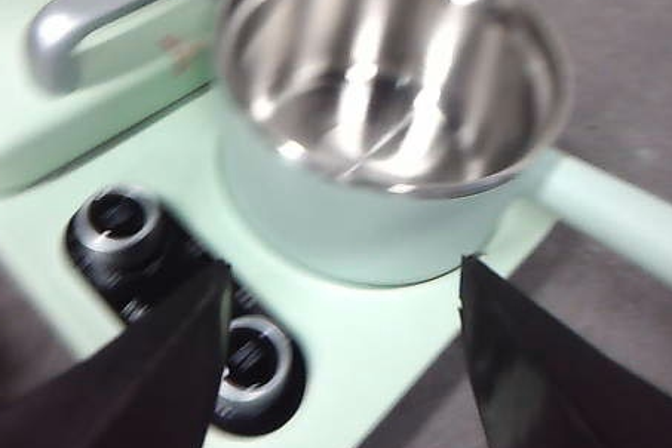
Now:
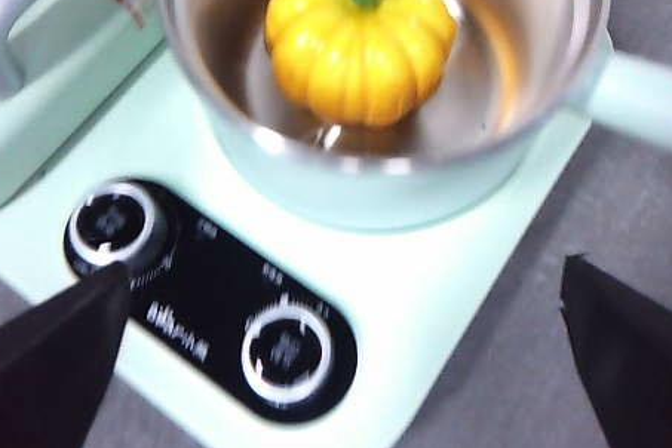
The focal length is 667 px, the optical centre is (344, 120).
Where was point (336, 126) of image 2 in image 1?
hidden
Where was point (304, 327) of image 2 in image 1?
[267, 340]
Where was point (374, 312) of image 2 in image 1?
[329, 351]
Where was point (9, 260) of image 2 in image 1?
[10, 238]
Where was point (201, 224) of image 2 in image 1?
[188, 245]
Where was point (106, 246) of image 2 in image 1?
[107, 233]
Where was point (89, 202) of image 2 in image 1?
[104, 194]
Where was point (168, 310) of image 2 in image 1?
[145, 308]
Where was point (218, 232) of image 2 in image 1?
[202, 255]
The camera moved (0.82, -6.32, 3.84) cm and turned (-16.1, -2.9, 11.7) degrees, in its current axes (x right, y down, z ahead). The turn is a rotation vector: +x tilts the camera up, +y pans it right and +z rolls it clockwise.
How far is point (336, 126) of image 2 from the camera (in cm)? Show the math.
Match in image 1: hidden, so can't triangulate
Depth by eye ≈ 28.1 cm
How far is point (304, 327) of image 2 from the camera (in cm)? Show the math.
Match in image 1: (267, 340)
Lens distortion: small
With the camera's turn undone = (267, 340) rotated by (16.1, 2.9, -11.7) degrees = (329, 153)
Shift in y = 153 − 327 = -174 px
Pixels from centre = 153 − 120 = 33 px
Depth = (focal length × move down − pixels from centre × move ahead) / shift = (667 × (-6.32) − 33 × 3.84) / (-174) = (-4215.44 − 126.72) / (-174) = -4342.16 / (-174) = 25.0 cm
